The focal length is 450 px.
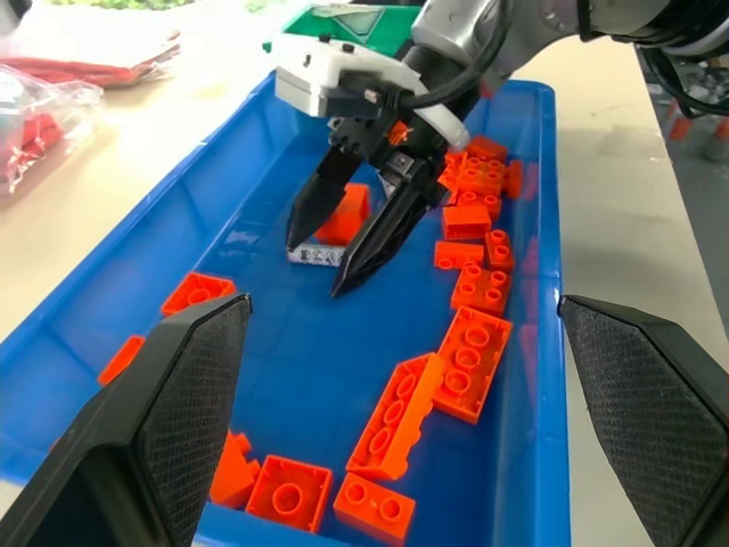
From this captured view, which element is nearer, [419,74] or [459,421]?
[459,421]

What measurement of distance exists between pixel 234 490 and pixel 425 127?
19.6cm

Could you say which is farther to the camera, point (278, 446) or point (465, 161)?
point (465, 161)

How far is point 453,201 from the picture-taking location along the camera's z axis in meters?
0.314

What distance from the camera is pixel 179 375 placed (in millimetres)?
67

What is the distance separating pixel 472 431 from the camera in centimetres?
20.5

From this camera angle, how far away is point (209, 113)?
0.463 metres

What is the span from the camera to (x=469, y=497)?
0.187m

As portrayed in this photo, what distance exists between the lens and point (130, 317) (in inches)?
9.64

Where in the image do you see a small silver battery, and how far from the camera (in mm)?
[308,254], 285 mm

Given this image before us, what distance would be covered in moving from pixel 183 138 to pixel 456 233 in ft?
0.938

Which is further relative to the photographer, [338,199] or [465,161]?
[465,161]

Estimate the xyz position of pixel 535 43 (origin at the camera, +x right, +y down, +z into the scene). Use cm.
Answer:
(9.2, -12.5, 23.9)

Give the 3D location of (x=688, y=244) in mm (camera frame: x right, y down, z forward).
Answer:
(220, -23, 301)

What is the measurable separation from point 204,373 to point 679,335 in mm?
78

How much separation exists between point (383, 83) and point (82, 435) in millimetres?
187

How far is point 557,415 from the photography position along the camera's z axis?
0.502 feet

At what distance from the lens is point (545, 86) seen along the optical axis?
13.28 inches
